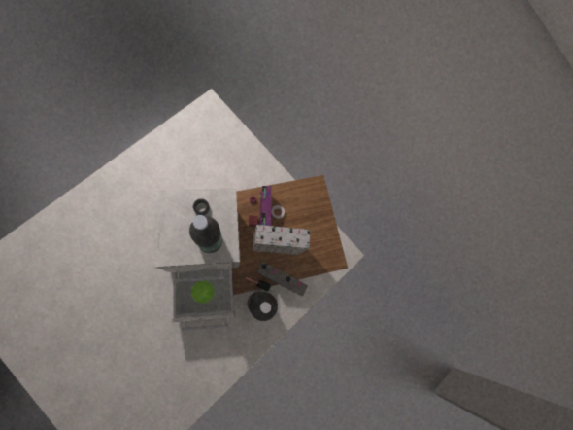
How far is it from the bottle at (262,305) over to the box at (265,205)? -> ~41.0cm.
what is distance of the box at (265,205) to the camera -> ~126.1cm.
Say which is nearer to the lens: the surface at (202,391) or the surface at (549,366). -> The surface at (202,391).
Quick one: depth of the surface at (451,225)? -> ~214.0cm.
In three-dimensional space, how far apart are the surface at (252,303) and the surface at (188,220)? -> ~31.8cm.
